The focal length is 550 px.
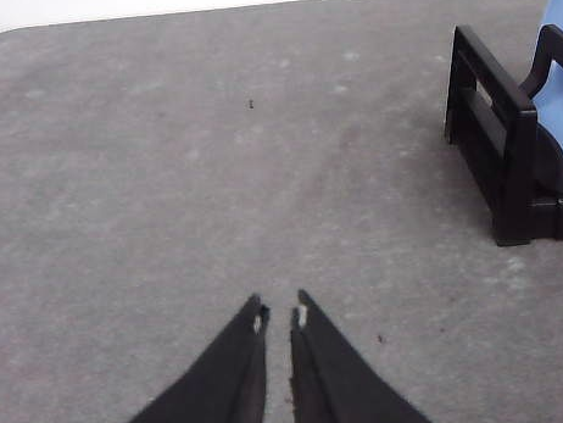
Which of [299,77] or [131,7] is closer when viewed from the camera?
[299,77]

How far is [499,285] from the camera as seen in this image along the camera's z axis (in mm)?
277

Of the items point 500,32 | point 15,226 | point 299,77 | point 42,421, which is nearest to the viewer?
point 42,421

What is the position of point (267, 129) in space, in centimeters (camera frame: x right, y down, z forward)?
(-1.1, -6.4, 42.8)

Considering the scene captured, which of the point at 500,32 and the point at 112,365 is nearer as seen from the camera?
the point at 112,365

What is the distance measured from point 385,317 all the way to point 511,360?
0.184ft

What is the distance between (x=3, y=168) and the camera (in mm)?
418

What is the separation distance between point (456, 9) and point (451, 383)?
19.19 inches

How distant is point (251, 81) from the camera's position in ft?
1.66

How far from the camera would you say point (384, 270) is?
0.29m

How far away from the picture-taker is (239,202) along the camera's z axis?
35.4 cm

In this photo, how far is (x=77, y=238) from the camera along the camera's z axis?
34.1cm

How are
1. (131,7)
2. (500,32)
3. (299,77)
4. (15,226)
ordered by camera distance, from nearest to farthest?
(15,226), (299,77), (500,32), (131,7)

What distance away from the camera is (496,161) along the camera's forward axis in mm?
295

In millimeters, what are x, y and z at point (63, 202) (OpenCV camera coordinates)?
(-146, -6, 372)

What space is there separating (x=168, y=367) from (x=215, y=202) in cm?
12.5

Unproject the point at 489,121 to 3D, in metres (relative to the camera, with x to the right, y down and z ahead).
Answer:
(0.122, -0.053, 0.325)

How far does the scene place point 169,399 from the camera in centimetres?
8.3

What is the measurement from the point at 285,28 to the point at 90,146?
0.927 ft

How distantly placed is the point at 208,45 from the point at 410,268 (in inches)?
15.46

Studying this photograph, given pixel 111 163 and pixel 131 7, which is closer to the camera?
pixel 111 163

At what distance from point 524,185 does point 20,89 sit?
475 millimetres

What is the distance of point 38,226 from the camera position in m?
0.35
